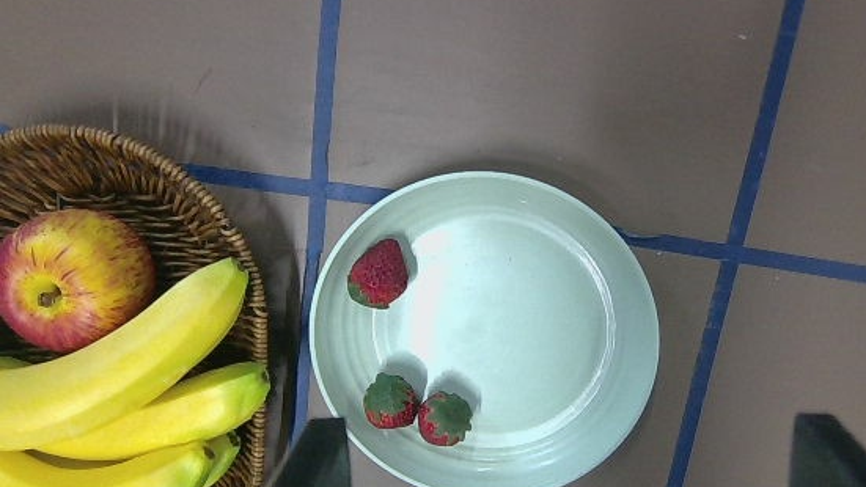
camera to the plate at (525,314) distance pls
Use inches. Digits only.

16.7

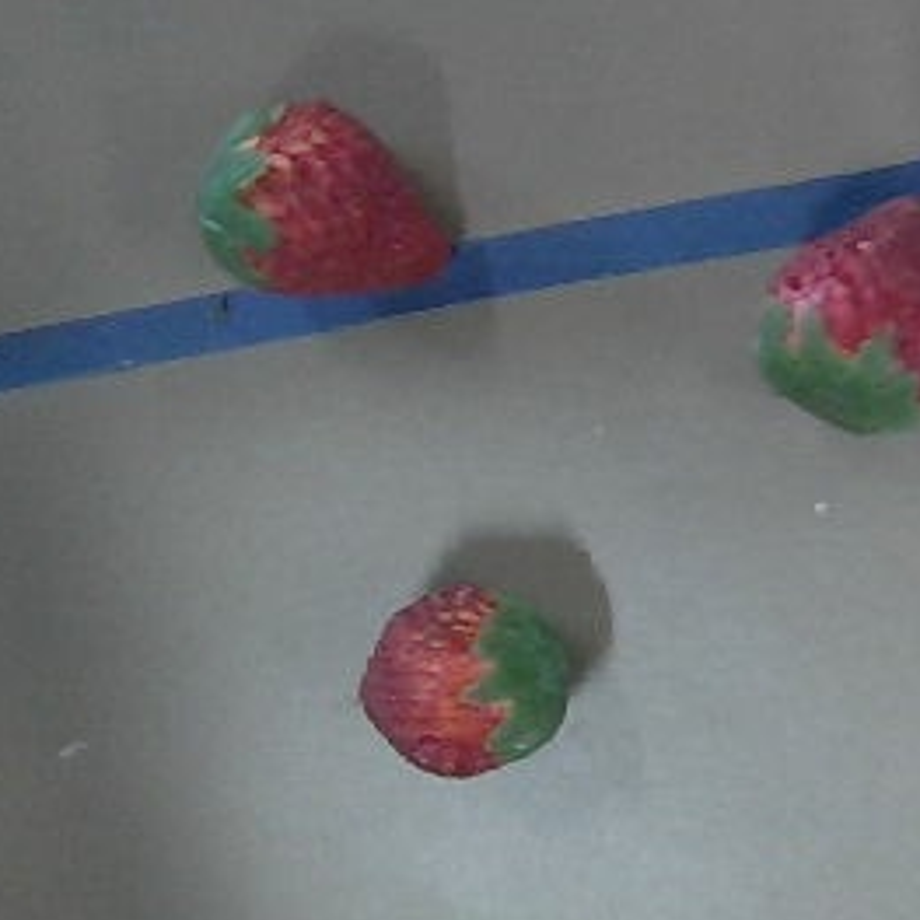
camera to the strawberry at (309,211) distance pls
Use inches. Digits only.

9.7

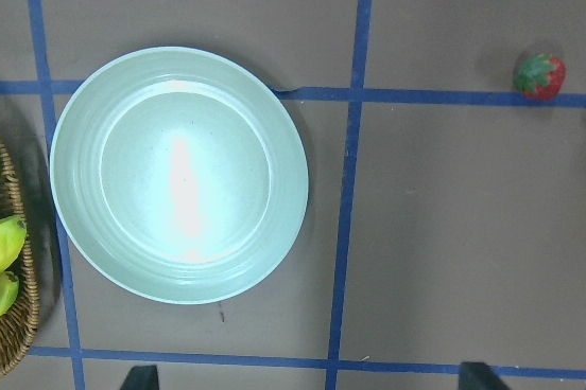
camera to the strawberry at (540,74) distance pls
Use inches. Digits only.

13.3

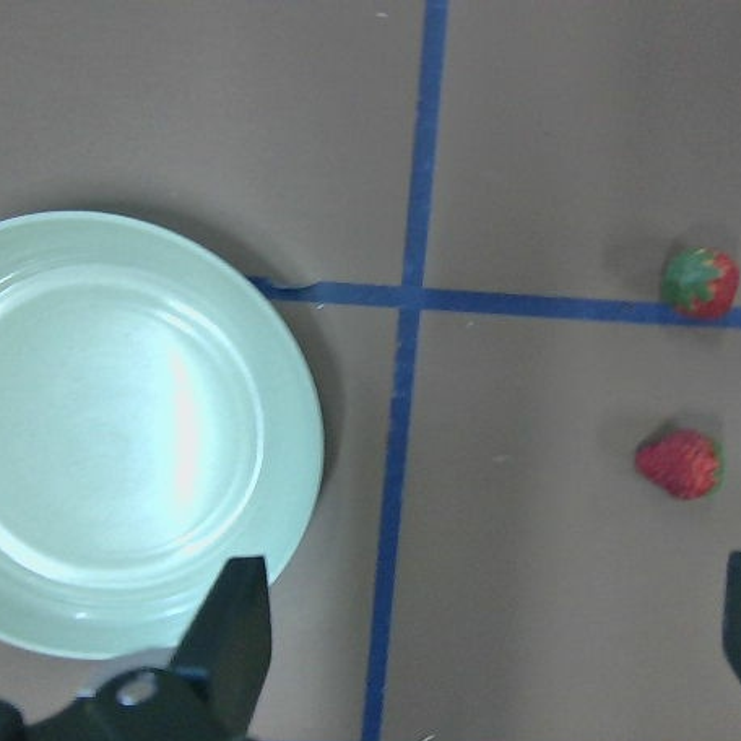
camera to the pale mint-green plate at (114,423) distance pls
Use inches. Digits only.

13.4

